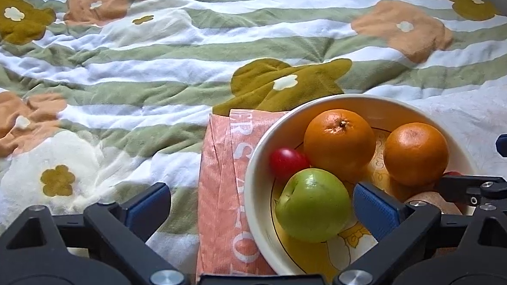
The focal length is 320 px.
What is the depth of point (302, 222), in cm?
20.4
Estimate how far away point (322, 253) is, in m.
0.22
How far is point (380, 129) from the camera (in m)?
0.30
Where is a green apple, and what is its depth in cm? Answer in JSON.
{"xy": [314, 206], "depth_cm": 20.4}
